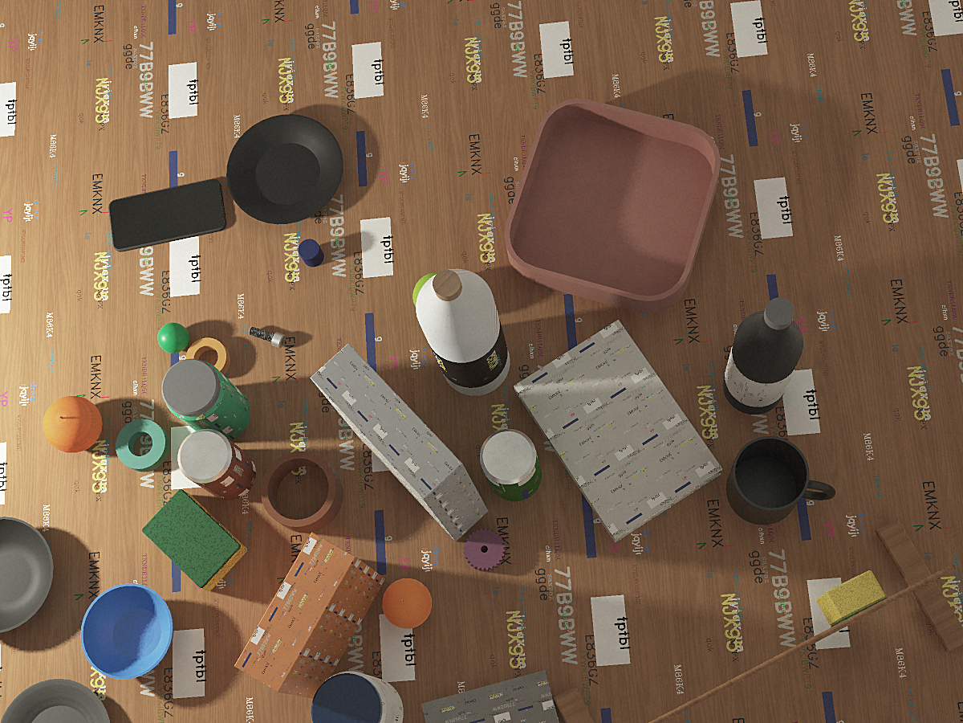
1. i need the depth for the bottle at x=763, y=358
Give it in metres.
roughly 1.53 meters
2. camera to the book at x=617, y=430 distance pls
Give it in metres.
roughly 1.70 meters
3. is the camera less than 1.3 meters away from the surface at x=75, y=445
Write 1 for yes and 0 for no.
0
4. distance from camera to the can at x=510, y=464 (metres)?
roughly 1.61 meters
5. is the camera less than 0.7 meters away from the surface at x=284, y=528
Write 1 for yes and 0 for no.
0
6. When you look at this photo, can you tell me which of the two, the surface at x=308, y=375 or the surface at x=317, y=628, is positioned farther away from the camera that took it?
the surface at x=308, y=375
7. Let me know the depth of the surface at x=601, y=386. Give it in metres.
roughly 1.72 meters
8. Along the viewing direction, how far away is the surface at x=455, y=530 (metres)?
roughly 1.67 meters
